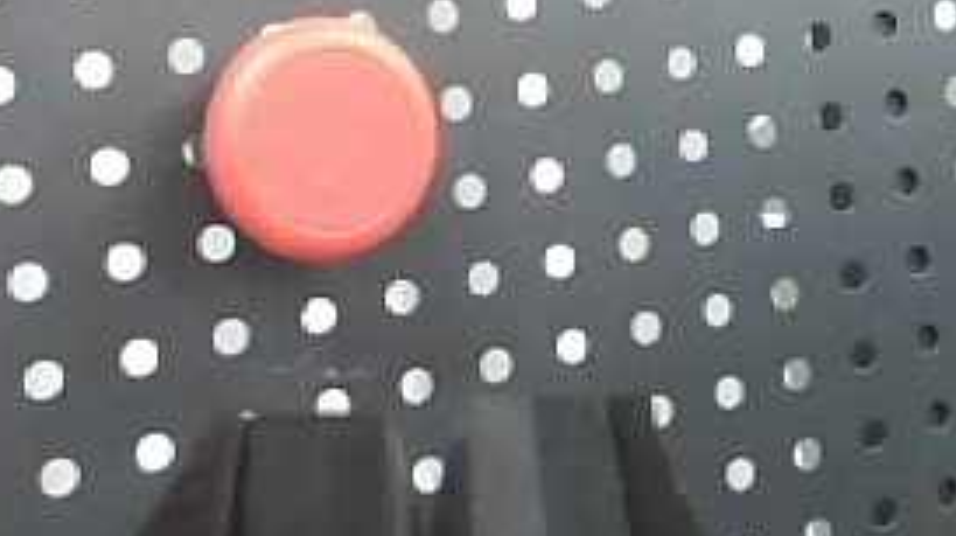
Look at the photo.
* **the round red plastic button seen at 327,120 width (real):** 3.7 cm.
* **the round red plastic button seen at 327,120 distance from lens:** 27.4 cm.
